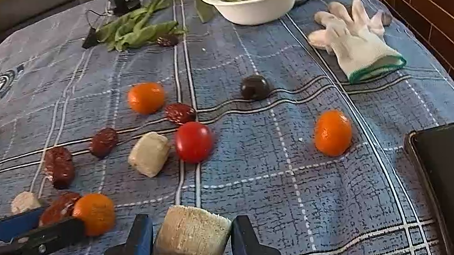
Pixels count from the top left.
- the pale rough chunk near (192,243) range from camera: 11.1 centimetres
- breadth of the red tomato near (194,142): 3.0 centimetres
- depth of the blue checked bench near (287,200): 18.7 centimetres
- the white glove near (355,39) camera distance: 25.0 centimetres
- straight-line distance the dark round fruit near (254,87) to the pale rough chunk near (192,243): 17.8 centimetres
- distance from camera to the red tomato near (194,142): 21.5 centimetres
